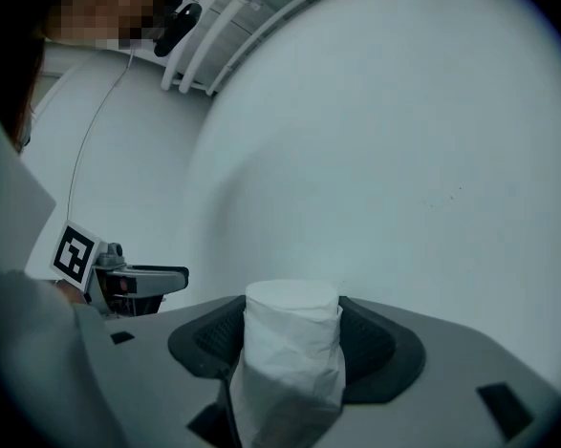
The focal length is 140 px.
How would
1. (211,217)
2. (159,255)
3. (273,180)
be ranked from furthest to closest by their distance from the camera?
(159,255), (211,217), (273,180)

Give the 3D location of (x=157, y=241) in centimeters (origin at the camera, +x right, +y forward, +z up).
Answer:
(-79.5, 77.7, -10.6)

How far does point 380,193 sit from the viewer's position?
3.56 inches

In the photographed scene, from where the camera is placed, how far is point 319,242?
0.122 m

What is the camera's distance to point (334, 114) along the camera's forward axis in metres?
0.128

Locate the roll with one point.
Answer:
[288, 364]

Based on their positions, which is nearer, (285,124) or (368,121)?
(368,121)

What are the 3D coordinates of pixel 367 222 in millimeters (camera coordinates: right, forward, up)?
(64, 95, 2)

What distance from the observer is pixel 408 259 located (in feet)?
0.234

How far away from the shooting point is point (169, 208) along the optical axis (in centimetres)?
84.7

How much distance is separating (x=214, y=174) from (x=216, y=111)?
0.598m

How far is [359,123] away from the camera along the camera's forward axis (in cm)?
10.7

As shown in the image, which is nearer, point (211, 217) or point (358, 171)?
point (358, 171)

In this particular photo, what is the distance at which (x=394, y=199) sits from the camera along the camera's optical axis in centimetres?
8.3

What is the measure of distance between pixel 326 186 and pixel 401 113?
0.095m

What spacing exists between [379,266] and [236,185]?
9.86 inches

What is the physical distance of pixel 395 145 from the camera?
0.276 feet

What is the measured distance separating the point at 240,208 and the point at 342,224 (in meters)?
0.170
